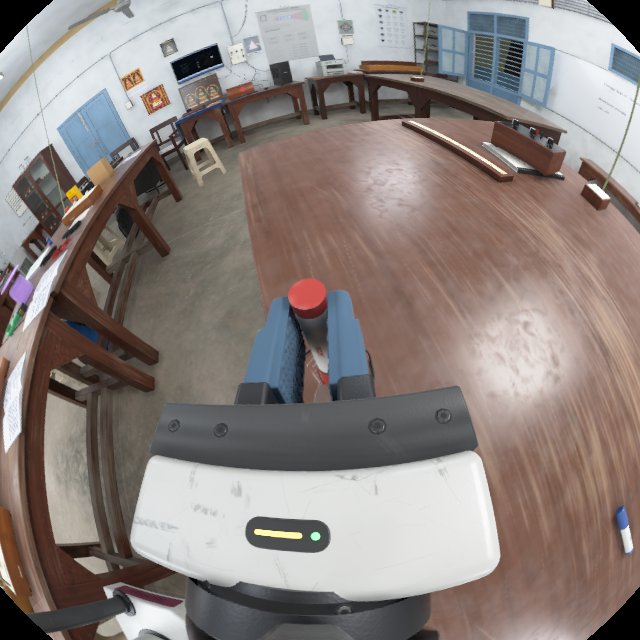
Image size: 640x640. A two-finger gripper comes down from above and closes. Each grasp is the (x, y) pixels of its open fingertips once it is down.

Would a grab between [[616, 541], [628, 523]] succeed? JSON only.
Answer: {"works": true}

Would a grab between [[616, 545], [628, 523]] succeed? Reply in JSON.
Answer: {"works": true}

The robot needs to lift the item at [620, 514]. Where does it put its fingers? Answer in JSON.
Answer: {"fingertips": [[615, 542], [629, 522]]}

